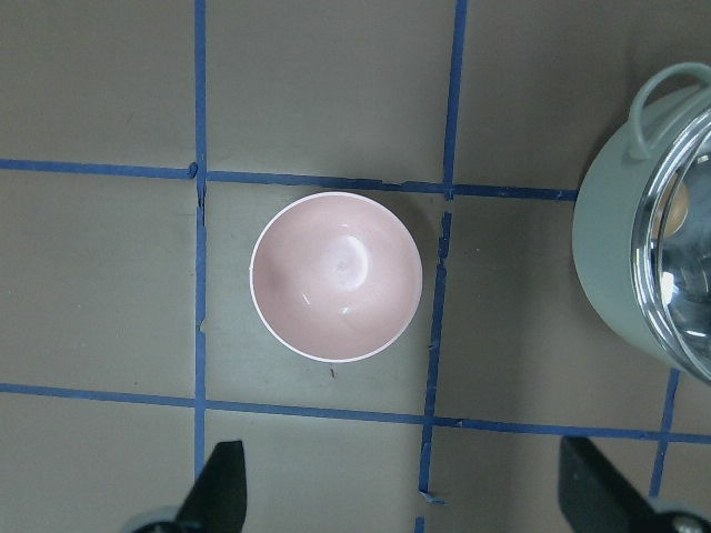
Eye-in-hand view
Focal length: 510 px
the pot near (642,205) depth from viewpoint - 36.6 cm
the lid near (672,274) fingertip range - 39.5 cm
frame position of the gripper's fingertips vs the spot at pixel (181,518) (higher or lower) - higher
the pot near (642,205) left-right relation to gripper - right
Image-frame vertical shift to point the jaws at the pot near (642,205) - up
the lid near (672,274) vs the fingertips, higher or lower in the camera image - higher
